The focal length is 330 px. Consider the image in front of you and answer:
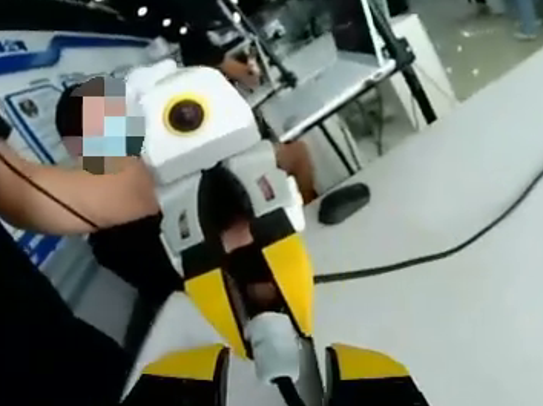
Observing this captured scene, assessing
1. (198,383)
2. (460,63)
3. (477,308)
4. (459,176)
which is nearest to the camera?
(198,383)

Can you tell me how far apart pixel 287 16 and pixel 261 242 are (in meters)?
4.63

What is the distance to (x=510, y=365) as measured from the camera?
0.20 metres

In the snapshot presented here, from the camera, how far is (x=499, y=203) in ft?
1.13

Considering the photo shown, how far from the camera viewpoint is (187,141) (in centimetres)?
17.2

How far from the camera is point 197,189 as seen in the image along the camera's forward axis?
0.19 metres

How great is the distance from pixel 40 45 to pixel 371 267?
233.5 cm

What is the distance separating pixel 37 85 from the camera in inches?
57.00

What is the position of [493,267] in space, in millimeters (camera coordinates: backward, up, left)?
(-288, -72, -241)

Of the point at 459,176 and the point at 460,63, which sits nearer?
the point at 459,176

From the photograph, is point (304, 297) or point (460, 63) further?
point (460, 63)

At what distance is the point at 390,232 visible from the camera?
442 millimetres

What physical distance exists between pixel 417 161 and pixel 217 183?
43.6 centimetres

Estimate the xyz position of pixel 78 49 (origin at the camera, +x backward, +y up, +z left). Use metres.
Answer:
(-1.988, 1.178, 1.494)

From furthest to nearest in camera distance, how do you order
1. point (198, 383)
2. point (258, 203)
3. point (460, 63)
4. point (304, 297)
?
point (460, 63), point (258, 203), point (304, 297), point (198, 383)

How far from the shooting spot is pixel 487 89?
0.55 m

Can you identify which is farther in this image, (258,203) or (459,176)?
(459,176)

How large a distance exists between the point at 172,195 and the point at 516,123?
54.1 centimetres

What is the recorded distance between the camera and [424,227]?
1.328 ft

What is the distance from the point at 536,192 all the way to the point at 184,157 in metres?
0.41

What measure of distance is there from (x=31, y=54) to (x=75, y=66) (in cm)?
43.4

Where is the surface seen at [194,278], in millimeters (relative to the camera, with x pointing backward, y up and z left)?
(-162, -39, 40)

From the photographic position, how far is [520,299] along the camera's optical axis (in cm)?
23.8
